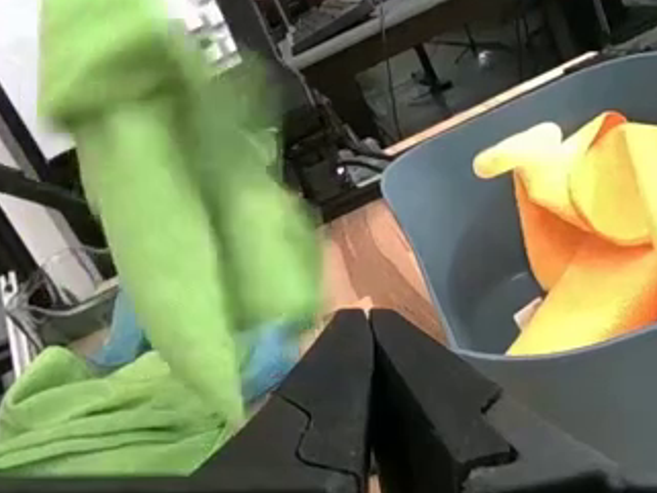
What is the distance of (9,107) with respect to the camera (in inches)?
127.57

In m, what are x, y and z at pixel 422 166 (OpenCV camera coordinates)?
(0.063, -0.054, 0.446)

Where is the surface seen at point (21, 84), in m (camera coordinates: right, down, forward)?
(-1.541, -0.811, 3.253)

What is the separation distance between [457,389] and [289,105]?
25.58 inches

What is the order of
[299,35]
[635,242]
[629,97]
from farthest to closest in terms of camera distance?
[299,35], [629,97], [635,242]

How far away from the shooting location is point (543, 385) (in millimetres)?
202

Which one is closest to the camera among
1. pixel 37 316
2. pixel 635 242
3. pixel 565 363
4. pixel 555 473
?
pixel 555 473

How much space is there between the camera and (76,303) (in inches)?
30.74

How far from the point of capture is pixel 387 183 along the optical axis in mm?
426

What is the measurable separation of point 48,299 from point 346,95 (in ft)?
1.94

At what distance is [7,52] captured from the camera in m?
3.20

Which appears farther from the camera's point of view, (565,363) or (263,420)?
(565,363)

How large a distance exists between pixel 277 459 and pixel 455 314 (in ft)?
1.30

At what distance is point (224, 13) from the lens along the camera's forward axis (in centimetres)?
70.7

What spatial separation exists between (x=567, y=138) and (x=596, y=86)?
4.1 cm

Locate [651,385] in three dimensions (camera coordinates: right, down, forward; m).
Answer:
(0.095, 0.041, 0.198)

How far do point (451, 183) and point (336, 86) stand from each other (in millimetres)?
692

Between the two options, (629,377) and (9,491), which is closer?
(9,491)

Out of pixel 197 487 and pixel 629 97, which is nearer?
pixel 197 487

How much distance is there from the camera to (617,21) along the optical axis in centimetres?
273.8

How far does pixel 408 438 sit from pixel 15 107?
3623mm

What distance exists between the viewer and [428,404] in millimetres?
73

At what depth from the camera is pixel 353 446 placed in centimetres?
6.5
